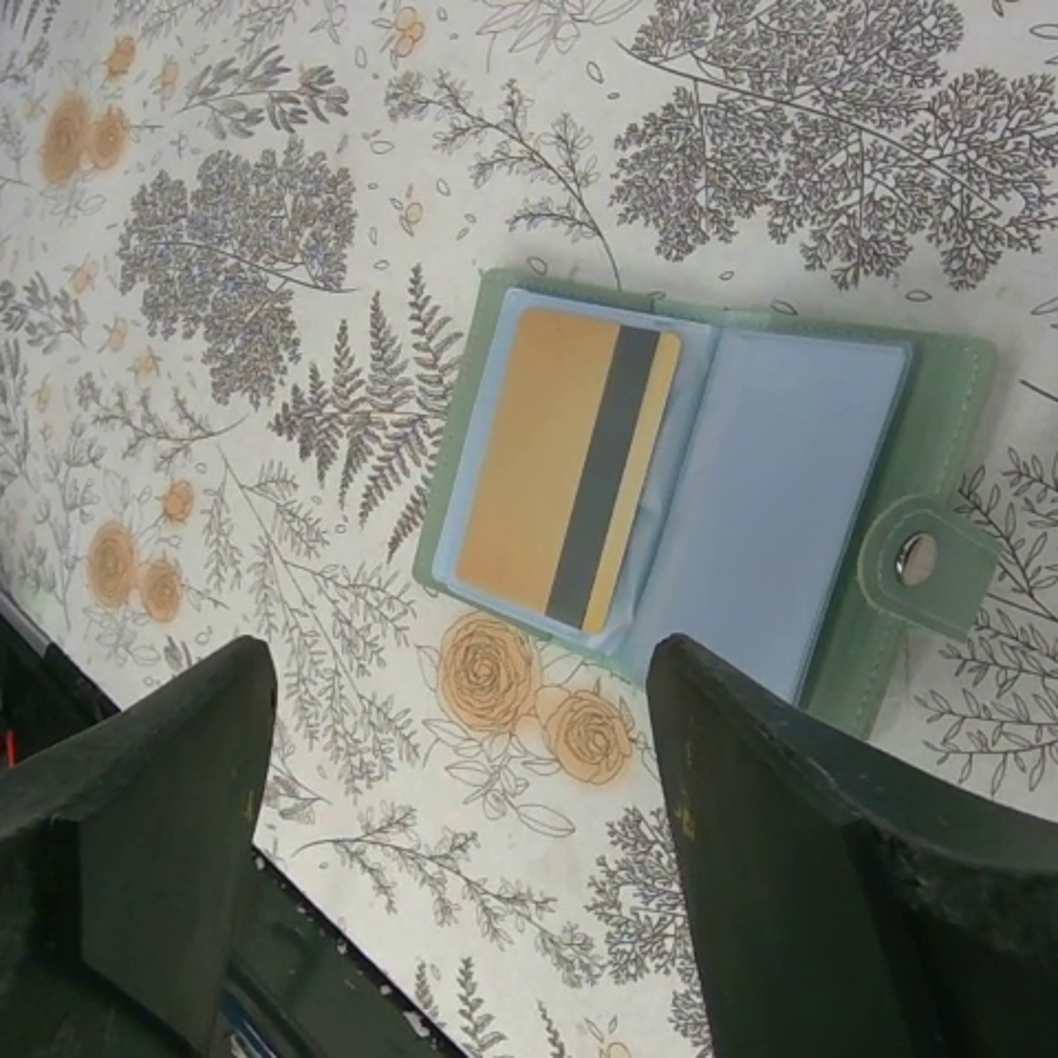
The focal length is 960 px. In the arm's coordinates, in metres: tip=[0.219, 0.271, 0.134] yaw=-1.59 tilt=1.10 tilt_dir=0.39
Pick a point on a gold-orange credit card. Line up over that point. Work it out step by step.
Gold-orange credit card: pixel (589, 373)
Spot straight below the gripper: (768, 639)
Gap right in the image ≈ -0.044 m
Gap up in the image ≈ 0.075 m
Image right, in the arm's axes = (cos(yaw), sin(yaw)) = (cos(-1.59), sin(-1.59)) = (-0.019, -1.000)
Image up, in the arm's axes = (-sin(yaw), cos(yaw)) = (1.000, -0.019)
Move = gap right × image right + gap up × image up = -0.044 × (-0.019, -1.000) + 0.075 × (1.000, -0.019) = (0.076, 0.043) m
New position = tip + move = (0.219, 0.271) + (0.076, 0.043) = (0.295, 0.314) m
Length of the move = √(0.076² + 0.043²) = 0.087 m
Lined up before the move (within 0.02 m)? 0.087 ≥ 0.02, so no
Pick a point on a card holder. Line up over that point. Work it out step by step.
Card holder: pixel (873, 607)
Spot straight below the gripper: (768, 639)
Gap right in the image ≈ 0.034 m
Gap up in the image ≈ 0.009 m
Image right, in the arm's axes = (cos(yaw), sin(yaw)) = (cos(-1.59), sin(-1.59)) = (-0.019, -1.000)
Image up, in the arm's axes = (-sin(yaw), cos(yaw)) = (1.000, -0.019)
Move = gap right × image right + gap up × image up = 0.034 × (-0.019, -1.000) + 0.009 × (1.000, -0.019) = (0.008, -0.034) m
New position = tip + move = (0.219, 0.271) + (0.008, -0.034) = (0.227, 0.237) m
Length of the move = √(0.008² + (-0.034)²) = 0.035 m
Lined up before the move (within 0.02 m)? 0.035 ≥ 0.02, so no
